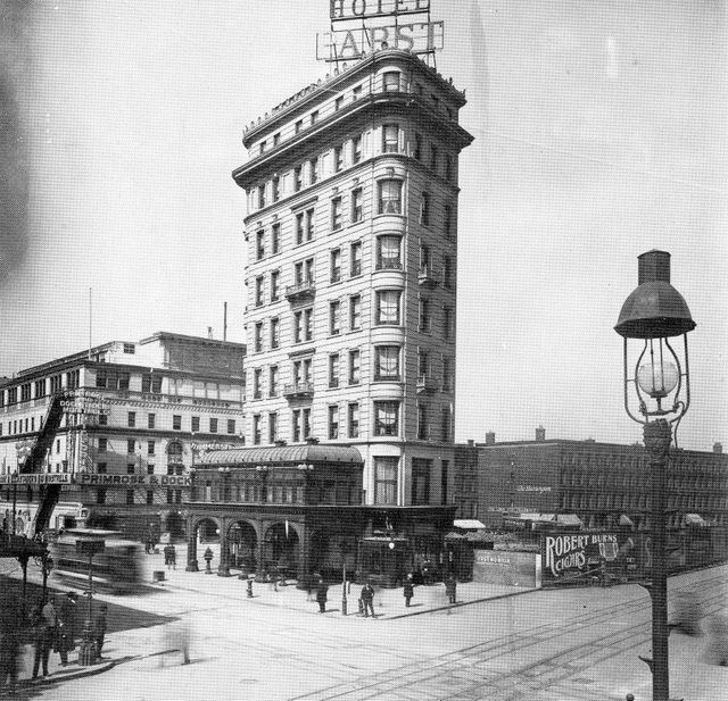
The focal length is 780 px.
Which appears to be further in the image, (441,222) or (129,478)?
(129,478)

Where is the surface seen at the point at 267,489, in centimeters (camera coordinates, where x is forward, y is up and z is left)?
(4191, -749, 519)

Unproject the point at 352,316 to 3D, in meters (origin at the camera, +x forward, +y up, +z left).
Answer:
(44.06, 1.94, 0.68)

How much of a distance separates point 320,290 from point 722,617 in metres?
26.8

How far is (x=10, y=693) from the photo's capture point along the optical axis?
18109 mm

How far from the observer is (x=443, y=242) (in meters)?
44.7

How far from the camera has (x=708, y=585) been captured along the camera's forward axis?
134ft

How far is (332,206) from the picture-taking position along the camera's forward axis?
45469 millimetres

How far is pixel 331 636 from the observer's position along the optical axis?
2619 centimetres

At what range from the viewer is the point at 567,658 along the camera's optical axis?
23.2 metres

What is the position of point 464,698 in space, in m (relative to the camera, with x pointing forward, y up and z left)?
(18.36, -8.23, -2.38)

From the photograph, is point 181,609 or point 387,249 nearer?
point 181,609

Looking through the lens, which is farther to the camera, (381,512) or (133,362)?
(133,362)

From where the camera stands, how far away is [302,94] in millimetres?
48281

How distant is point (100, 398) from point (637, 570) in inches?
1768

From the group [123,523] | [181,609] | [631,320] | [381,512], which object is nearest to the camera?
[631,320]

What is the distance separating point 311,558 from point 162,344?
3595 centimetres

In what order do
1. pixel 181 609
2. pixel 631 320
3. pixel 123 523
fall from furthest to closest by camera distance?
pixel 123 523 > pixel 181 609 > pixel 631 320

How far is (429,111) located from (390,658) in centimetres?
2946

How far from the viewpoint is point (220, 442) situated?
2908 inches

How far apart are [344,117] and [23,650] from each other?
31.5 m

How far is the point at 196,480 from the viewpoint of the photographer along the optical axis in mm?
48125

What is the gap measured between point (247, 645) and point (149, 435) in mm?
48196
